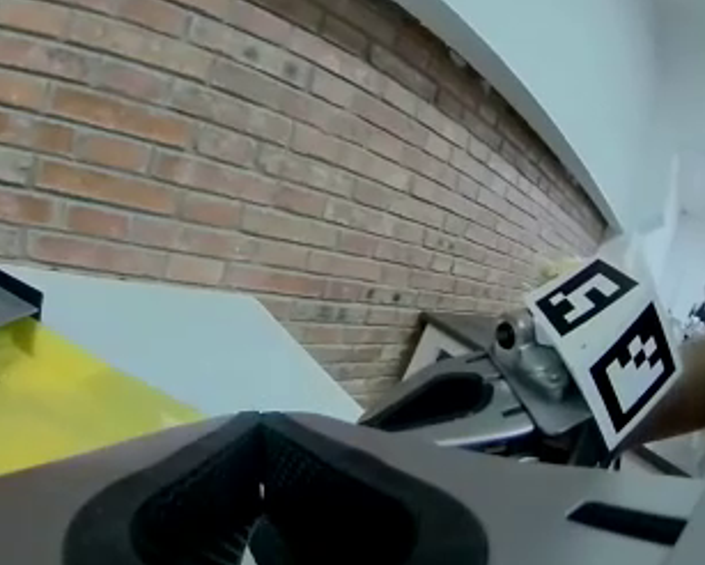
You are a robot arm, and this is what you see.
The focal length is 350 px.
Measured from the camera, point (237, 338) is 19.9 inches away.
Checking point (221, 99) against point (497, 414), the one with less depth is point (497, 414).
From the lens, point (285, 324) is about 30.8 inches away.
